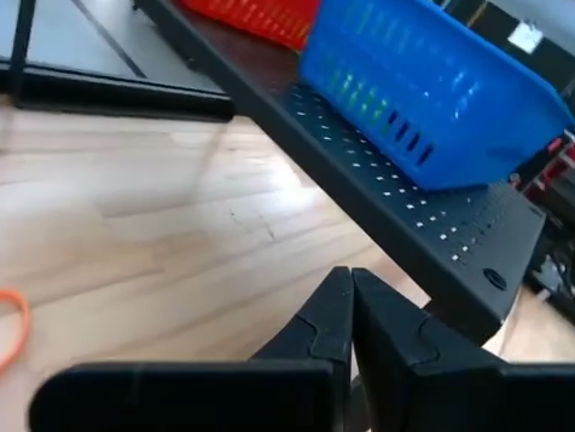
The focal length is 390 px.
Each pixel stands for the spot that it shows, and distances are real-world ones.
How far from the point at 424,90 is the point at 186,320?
0.173 metres

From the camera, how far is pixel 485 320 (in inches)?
4.44

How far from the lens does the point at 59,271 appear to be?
0.692 feet

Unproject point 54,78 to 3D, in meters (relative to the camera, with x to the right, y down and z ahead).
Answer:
(-0.176, -0.105, 0.310)

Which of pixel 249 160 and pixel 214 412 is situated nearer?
pixel 214 412

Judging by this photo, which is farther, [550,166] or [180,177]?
[550,166]

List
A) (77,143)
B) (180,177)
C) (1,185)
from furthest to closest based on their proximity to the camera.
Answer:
(180,177) > (77,143) > (1,185)

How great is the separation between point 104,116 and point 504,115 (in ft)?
1.030

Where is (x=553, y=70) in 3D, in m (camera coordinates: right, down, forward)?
(2.624, -1.430, 3.648)

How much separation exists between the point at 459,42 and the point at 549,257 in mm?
566

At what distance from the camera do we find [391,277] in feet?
1.241

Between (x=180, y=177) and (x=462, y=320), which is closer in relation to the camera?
(x=462, y=320)

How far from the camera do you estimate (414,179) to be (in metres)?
0.161

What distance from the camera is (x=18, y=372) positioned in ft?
0.549

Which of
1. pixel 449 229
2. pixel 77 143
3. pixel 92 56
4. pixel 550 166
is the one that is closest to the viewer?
pixel 449 229

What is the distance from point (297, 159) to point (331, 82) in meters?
0.056

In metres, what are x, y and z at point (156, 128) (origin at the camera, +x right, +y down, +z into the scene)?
(-0.118, -0.079, 0.366)

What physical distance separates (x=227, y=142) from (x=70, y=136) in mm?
156

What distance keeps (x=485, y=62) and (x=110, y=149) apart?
0.890ft

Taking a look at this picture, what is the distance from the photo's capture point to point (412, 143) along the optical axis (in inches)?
6.20

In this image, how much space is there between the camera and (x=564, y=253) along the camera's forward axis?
0.552 m

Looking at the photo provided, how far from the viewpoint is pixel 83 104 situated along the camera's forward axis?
332 mm

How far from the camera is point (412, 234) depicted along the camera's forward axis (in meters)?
0.125
